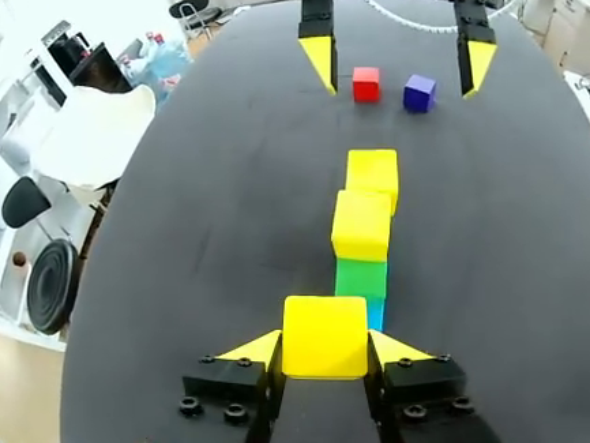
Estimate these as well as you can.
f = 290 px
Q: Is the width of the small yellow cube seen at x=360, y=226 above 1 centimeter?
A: Yes.
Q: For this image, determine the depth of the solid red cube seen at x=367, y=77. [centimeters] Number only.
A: 30.0
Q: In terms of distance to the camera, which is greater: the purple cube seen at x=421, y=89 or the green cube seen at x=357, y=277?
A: purple cube
